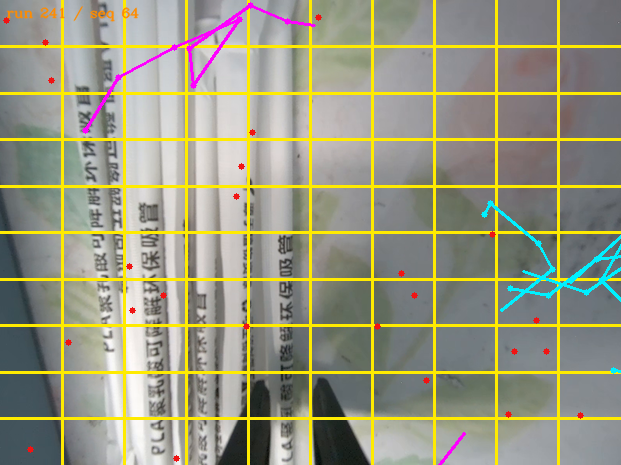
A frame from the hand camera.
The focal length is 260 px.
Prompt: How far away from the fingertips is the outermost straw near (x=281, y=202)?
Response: About 0.063 metres straight-line.

